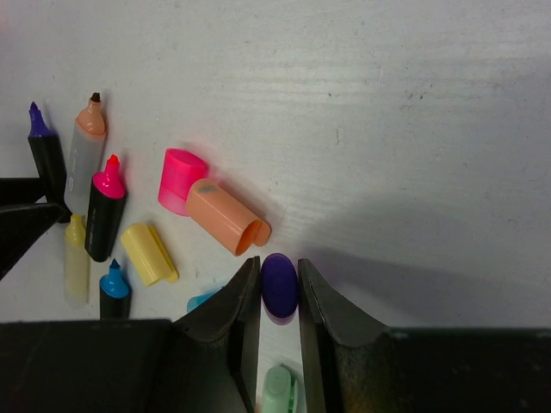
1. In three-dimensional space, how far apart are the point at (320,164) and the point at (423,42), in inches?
I get 2.3 in.
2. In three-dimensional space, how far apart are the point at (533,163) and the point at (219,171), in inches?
I get 5.3 in.
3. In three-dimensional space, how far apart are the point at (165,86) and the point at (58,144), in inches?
I get 5.7 in.
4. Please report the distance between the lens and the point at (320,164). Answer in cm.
Roughly 14.5 cm.
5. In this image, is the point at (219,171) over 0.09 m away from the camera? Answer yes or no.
yes
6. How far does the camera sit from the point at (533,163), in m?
Its depth is about 0.104 m.
